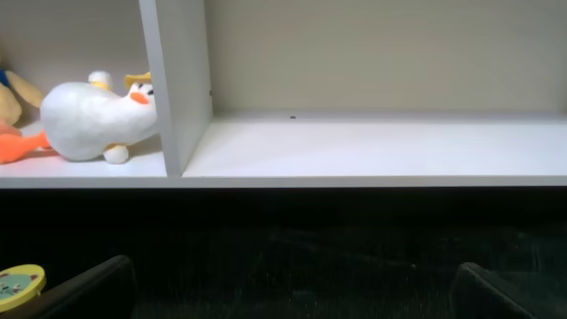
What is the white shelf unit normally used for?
Storing or displaying things
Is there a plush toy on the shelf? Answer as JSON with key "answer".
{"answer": "yes"}
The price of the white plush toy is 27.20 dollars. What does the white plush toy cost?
The white plush toy costs 27.20 dollars.
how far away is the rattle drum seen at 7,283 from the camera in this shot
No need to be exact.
12in
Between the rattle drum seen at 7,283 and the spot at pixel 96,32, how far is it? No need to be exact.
11in
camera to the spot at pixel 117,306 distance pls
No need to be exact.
3in
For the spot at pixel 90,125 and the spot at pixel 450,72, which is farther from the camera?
the spot at pixel 450,72
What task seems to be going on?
Picking or placing toys at a shelf
